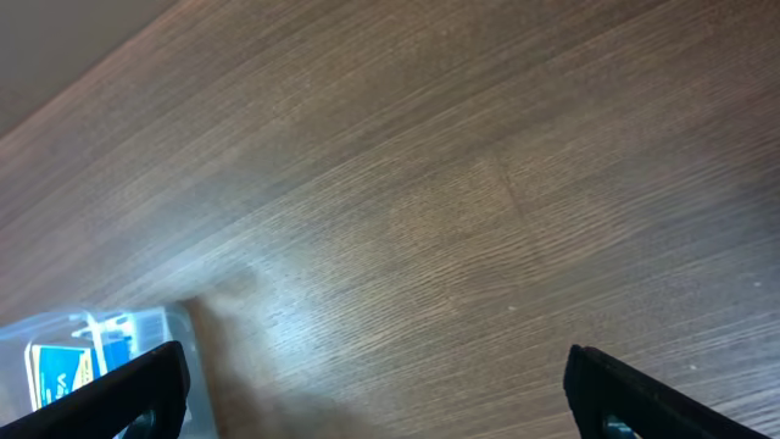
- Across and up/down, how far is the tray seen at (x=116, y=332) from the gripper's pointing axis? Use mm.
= left 220, down 145
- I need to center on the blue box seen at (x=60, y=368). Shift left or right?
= left
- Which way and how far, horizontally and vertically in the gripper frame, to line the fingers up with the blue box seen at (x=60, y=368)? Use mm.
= left 257, down 164
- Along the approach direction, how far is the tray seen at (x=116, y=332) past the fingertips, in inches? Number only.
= 7.0
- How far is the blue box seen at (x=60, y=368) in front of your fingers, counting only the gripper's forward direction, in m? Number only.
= 0.156
